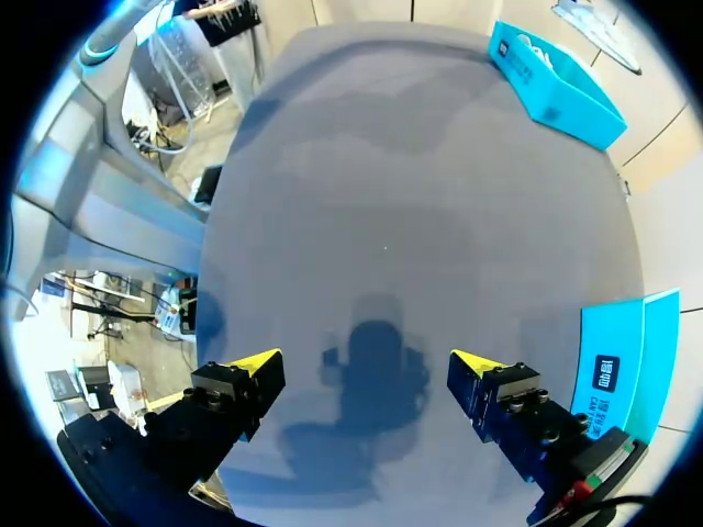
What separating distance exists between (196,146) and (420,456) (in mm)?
2361

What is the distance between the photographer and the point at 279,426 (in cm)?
26.4

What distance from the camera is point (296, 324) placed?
29.1 cm

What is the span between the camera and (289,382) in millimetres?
276

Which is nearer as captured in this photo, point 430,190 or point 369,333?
point 369,333

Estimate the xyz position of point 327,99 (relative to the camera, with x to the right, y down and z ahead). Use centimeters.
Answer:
(-7.8, -34.2, 36.6)

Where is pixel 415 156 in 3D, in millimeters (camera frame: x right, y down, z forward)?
(76, -178, 326)

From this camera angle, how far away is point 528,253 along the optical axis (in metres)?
0.29

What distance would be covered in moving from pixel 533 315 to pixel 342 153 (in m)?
0.39

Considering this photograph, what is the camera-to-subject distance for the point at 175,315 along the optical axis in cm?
72.3

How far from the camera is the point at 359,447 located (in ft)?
0.83

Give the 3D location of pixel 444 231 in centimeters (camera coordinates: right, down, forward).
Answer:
(10.6, -5.3, 30.1)

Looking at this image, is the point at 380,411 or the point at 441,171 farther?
the point at 441,171

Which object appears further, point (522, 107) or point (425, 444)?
point (522, 107)

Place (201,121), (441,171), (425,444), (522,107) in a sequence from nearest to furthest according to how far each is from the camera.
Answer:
(425,444) < (441,171) < (522,107) < (201,121)

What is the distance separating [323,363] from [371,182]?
0.26m

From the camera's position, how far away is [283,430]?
0.860ft

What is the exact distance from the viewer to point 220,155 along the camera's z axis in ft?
4.29

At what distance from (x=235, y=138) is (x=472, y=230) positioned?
477mm

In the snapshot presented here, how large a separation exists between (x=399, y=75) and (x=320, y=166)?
0.31m

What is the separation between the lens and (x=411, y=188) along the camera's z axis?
0.32m

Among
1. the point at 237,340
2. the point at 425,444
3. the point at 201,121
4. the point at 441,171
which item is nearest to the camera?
the point at 425,444

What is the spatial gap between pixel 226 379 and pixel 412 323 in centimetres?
24.4
